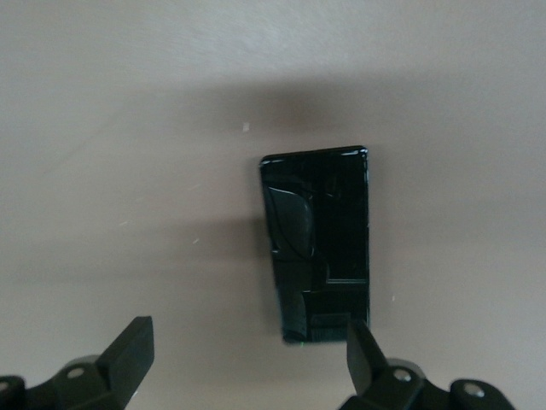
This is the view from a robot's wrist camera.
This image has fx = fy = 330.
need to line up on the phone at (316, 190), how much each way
Right by 39 mm, then up by 63 mm
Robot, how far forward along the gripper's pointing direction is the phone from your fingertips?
Approx. 67 mm
